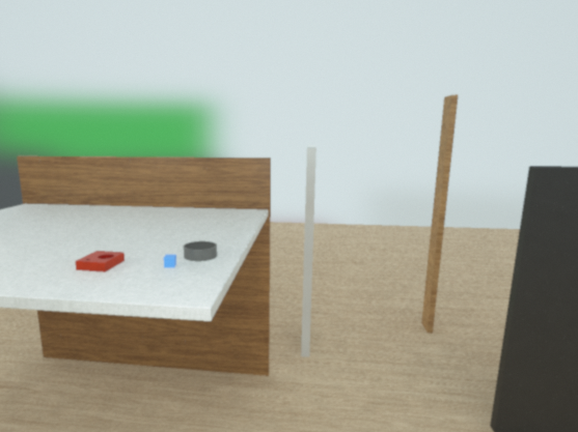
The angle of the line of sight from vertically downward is 79 degrees.
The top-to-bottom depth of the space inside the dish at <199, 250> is 2.9 centimetres.
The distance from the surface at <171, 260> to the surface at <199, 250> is 8.5 centimetres.
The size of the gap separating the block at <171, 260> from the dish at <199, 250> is 4.3 centimetres.
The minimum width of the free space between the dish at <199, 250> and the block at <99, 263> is 15.9 centimetres.
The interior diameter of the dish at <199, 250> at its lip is 8.7 centimetres.
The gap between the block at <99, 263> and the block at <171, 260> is 12.4 centimetres.
